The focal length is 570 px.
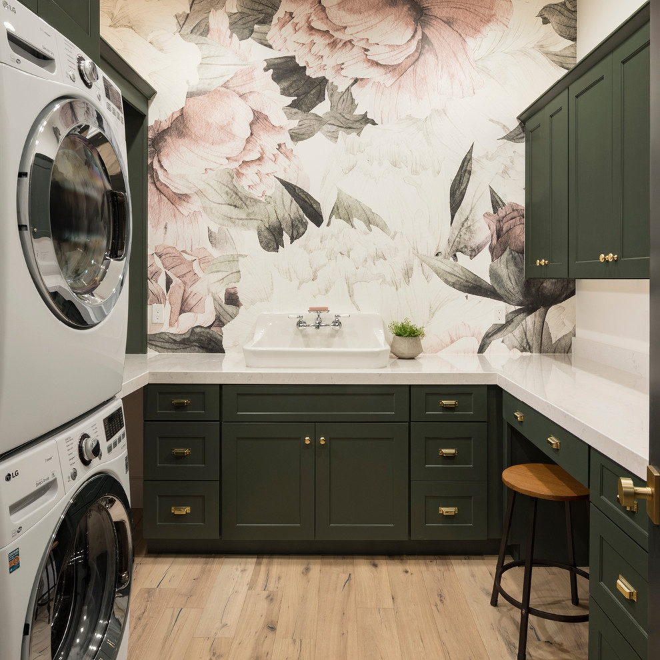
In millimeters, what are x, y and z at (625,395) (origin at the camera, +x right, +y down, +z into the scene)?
(1090, 240, 2105)

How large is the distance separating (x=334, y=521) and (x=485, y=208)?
1.89m

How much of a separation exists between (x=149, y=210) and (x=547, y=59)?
2412 millimetres

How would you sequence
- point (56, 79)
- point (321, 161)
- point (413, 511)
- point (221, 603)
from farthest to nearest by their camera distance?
1. point (321, 161)
2. point (413, 511)
3. point (221, 603)
4. point (56, 79)

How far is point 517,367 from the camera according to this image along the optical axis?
9.28ft

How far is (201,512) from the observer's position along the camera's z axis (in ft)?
8.96

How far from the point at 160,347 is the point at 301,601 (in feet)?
5.39

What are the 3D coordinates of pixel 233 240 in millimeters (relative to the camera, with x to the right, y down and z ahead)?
(-551, -510, 3238)

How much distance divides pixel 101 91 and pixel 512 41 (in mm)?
2604

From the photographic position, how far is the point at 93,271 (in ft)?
4.48

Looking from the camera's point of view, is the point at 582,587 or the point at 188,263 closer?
the point at 582,587

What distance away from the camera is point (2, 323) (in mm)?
969

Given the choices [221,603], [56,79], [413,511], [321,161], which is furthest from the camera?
[321,161]

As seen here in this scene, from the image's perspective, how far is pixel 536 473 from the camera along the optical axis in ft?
7.09

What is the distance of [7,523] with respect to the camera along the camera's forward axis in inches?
38.4

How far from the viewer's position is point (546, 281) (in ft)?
10.6

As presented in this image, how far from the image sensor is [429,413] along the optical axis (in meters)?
2.71

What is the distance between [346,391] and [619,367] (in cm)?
130

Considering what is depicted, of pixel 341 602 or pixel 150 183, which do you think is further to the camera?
pixel 150 183

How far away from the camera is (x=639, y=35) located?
6.44 ft

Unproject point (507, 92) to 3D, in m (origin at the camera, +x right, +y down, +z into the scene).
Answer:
(1.00, -1.34, 3.21)

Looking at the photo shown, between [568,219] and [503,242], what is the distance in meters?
0.65
